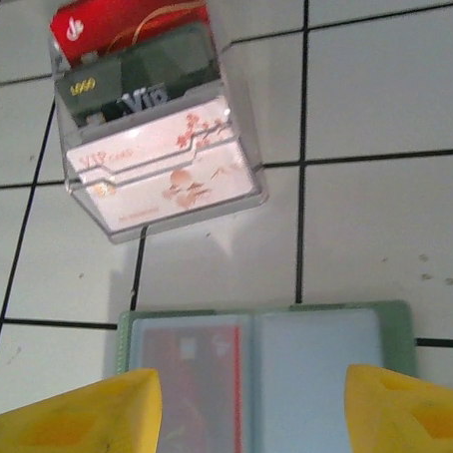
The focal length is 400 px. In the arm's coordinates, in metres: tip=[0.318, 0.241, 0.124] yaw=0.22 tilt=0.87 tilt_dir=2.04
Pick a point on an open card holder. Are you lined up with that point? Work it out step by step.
Open card holder: at (267, 373)
Going straight down, the gripper lands at: (311, 390)
Gap right in the image ≈ -0.021 m
Gap up in the image ≈ 0.009 m
Image right, in the arm's axes = (cos(yaw), sin(yaw)) = (cos(0.22), sin(0.22)) = (0.976, 0.218)
Image up, in the arm's axes = (-sin(yaw), cos(yaw)) = (-0.218, 0.976)
Move = gap right * image right + gap up * image up = -0.021 * (0.976, 0.218) + 0.009 * (-0.218, 0.976) = (-0.022, 0.004) m
Target = tip + move = (0.318, 0.241) + (-0.022, 0.004) = (0.296, 0.245) m
Distance to move = sqrt((-0.022)^2 + 0.004^2) = 0.022 m
Lined up (within 0.02 m)? 0.022 >= 0.02, so no
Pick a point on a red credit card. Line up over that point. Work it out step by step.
Red credit card: at (191, 379)
Going straight down, the gripper lands at: (311, 390)
Gap right in the image ≈ -0.062 m
Gap up in the image ≈ 0.007 m
Image right, in the arm's axes = (cos(yaw), sin(yaw)) = (cos(0.22), sin(0.22)) = (0.976, 0.218)
Image up, in the arm's axes = (-sin(yaw), cos(yaw)) = (-0.218, 0.976)
Move = gap right * image right + gap up * image up = -0.062 * (0.976, 0.218) + 0.007 * (-0.218, 0.976) = (-0.062, -0.007) m
Target = tip + move = (0.318, 0.241) + (-0.062, -0.007) = (0.256, 0.234) m
Distance to move = sqrt((-0.062)^2 + (-0.007)^2) = 0.062 m
Lined up before moving (within 0.02 m)? 0.062 >= 0.02, so no
